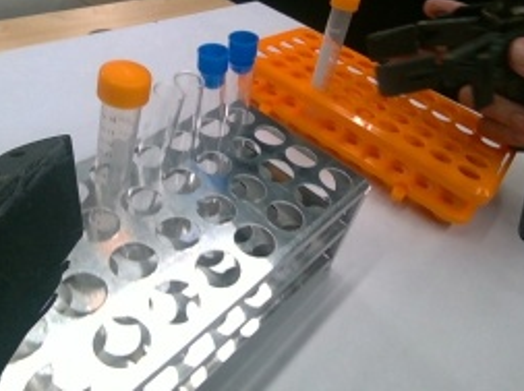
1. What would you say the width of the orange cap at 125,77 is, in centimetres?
That'd be about 2.0 centimetres.
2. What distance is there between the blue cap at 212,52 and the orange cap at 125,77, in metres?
0.062 metres
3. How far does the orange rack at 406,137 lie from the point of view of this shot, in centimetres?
It's about 35.6 centimetres away.
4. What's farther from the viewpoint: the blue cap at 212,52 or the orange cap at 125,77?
The blue cap is the farther one.
